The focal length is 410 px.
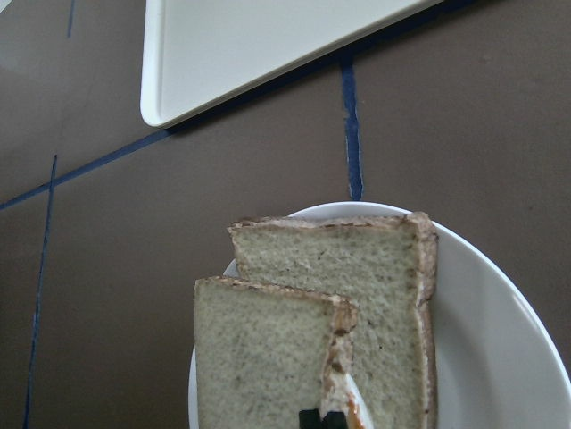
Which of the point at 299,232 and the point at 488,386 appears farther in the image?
the point at 299,232

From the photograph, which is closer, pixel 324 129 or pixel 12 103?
pixel 324 129

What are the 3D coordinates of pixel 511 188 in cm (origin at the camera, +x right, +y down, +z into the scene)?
(10.8, -1.2, 19.8)

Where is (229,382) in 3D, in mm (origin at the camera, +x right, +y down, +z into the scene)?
(-25, 73, 179)

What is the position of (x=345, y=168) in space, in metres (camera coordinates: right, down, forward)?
(0.037, -0.028, 0.256)

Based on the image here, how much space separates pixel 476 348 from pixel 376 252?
5.6 cm

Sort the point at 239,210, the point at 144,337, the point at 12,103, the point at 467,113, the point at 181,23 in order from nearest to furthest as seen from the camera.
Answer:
the point at 467,113 → the point at 239,210 → the point at 144,337 → the point at 181,23 → the point at 12,103

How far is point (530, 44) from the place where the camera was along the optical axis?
207 mm

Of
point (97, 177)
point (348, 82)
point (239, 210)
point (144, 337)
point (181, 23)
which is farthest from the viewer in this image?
point (97, 177)

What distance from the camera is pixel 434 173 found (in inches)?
8.74

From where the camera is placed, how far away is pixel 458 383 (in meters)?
0.178

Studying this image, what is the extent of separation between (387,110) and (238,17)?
176 millimetres

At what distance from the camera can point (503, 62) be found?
0.697 ft

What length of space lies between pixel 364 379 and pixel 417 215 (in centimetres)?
7.6

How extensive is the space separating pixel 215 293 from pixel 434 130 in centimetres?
14.6

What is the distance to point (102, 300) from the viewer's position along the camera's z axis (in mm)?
382

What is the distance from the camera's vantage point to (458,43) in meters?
0.229

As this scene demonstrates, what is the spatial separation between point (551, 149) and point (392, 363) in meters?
0.123

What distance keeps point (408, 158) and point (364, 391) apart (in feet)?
0.412

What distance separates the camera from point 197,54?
14.60 inches

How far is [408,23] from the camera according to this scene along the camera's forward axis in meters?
0.250

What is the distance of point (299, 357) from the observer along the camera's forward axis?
16.0 cm
